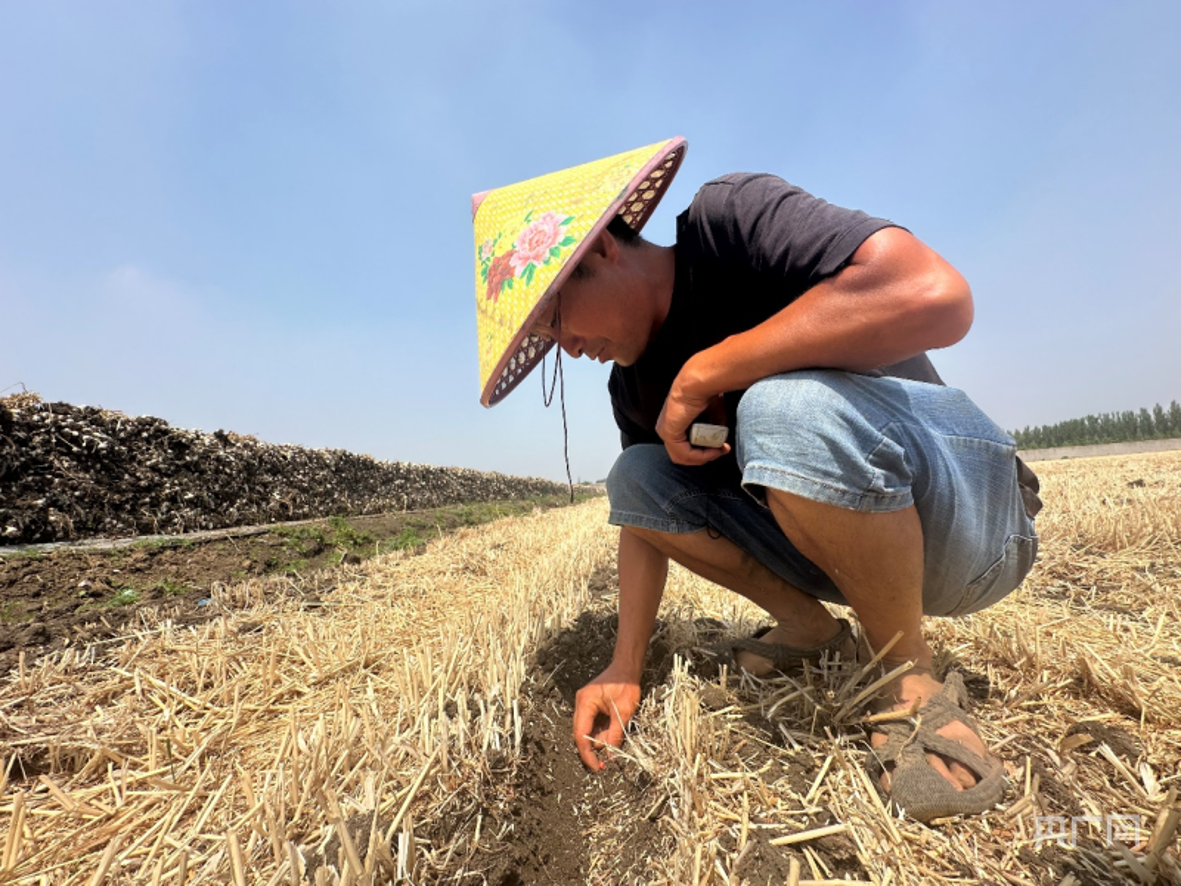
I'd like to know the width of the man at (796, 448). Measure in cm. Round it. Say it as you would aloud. Fifty-one centimetres.
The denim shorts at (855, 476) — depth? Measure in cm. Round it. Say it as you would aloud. Seventy-three centimetres.
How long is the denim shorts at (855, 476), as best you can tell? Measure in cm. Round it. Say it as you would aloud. Fifty centimetres.
